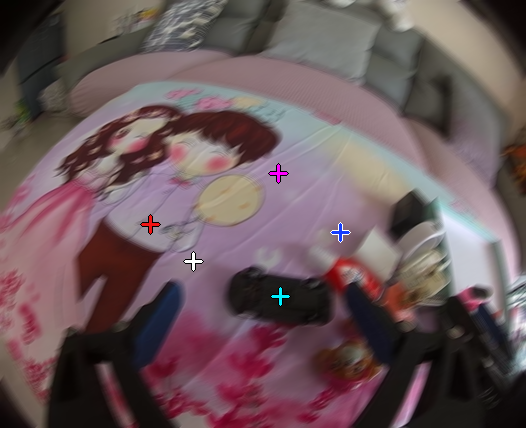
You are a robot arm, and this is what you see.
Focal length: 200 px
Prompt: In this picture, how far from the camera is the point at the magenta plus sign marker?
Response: The camera's distance to the point at the magenta plus sign marker comes out to 21.6 centimetres.

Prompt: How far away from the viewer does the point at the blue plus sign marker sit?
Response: Looking through the camera, the point at the blue plus sign marker is about 19.1 centimetres away.

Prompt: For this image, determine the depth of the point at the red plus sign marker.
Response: Seen from the camera, the point at the red plus sign marker lies at a depth of 16.5 centimetres.

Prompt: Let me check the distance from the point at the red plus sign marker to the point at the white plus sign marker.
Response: The distance separating the point at the red plus sign marker and the point at the white plus sign marker is roughly 5.7 centimetres.

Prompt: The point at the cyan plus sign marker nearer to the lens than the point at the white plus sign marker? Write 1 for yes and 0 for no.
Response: 1

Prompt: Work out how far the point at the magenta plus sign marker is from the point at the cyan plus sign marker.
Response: Measured in 3D, the distance from the point at the magenta plus sign marker to the point at the cyan plus sign marker is 13.6 centimetres.

